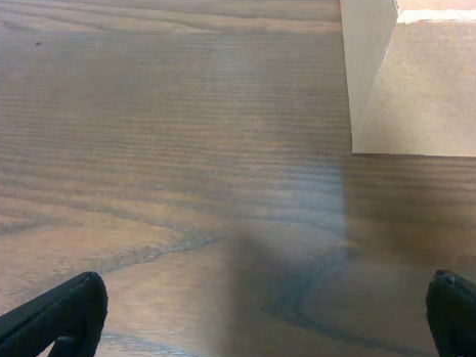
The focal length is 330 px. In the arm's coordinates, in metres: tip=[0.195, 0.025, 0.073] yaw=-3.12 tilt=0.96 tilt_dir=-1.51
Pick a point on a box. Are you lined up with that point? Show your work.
Box: at (469, 63)
Where the gripper would land, going straight down: (274, 331)
Error right in the picture ≈ 0.092 m
Error up in the picture ≈ 0.101 m
Picture right, in the arm's axes = (cos(yaw), sin(yaw)) = (cos(-3.12), sin(-3.12)) = (-1.000, -0.022)
Picture up, in the arm's axes = (-sin(yaw), cos(yaw)) = (0.022, -1.000)
Move = error right × picture right + error up × picture up = 0.092 × (-1.000, -0.022) + 0.101 × (0.022, -1.000) = (-0.090, -0.103) m
Goal = tip + move = (0.195, 0.025) + (-0.090, -0.103) = (0.105, -0.078) m
Length of the move = √((-0.090)² + (-0.103)²) = 0.137 m
Lined up (within 0.02 m)? 0.137 ≥ 0.02, so no
